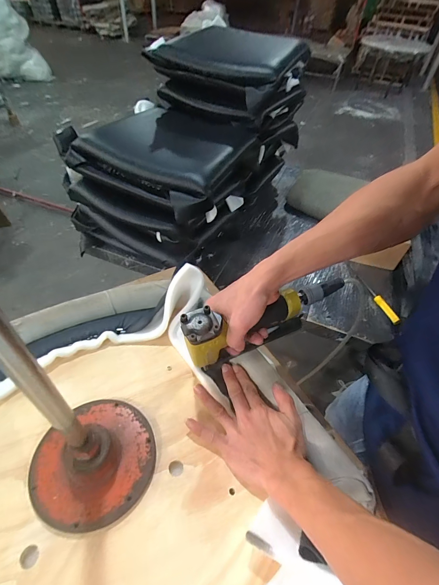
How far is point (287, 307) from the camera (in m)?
0.422
